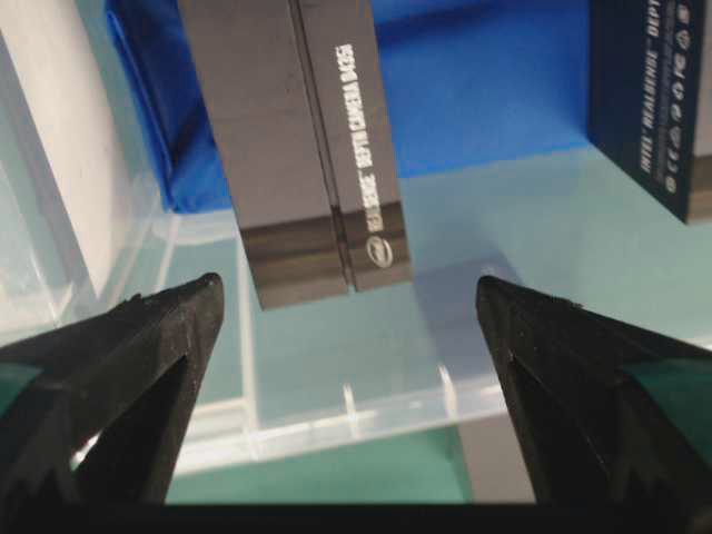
[request] Find the real distance, not the image one, between the spot at column 405, row 161 and the spot at column 122, row 387. Answer in inches. Roughly is fine. Don't use digits.
[reply] nine inches
[request] what is distance of the spot at column 124, row 339 to the camera
Answer in inches. Roughly is fine. Don't use digits.
[reply] five inches
[request] Given the spot at column 405, row 161 and the spot at column 122, row 387, return the one farther from the camera.
[reply] the spot at column 405, row 161
